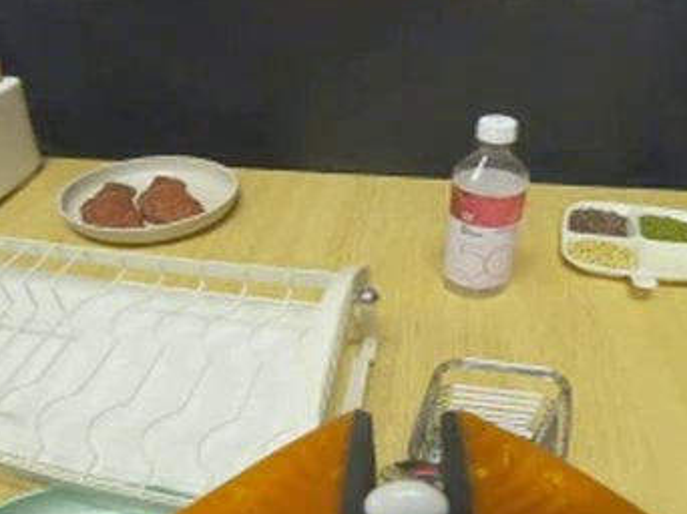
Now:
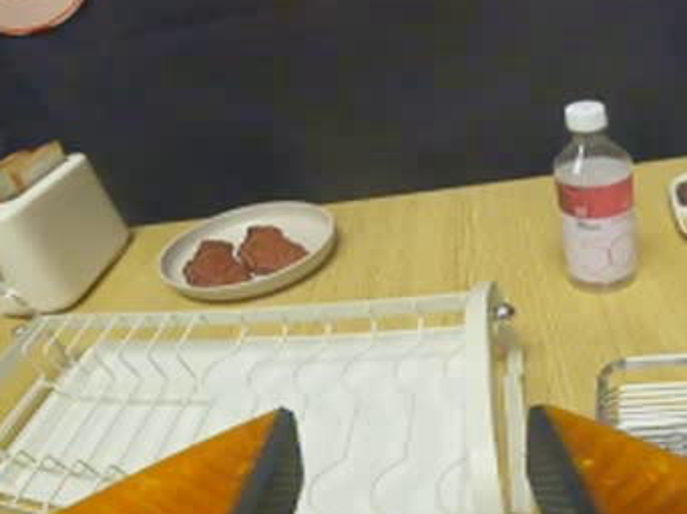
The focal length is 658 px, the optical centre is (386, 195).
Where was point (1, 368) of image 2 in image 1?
out of view
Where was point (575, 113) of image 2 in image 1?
[488, 124]
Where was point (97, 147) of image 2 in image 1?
[33, 74]
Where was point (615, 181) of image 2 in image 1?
[509, 195]
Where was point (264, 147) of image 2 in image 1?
[188, 103]
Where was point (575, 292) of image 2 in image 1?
[444, 292]
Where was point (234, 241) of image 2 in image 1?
[137, 188]
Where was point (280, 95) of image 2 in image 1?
[218, 56]
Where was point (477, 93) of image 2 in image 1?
[405, 90]
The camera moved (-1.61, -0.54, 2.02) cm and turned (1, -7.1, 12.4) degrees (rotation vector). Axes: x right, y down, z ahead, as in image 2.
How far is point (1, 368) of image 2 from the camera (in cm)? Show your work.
Same point in image 1: out of view, so can't triangulate
Depth by eye ≈ 47.0 cm
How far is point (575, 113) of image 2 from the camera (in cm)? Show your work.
Same point in image 1: (488, 124)
Lens distortion: too large to triangulate
Depth by eye ≈ 44.5 cm
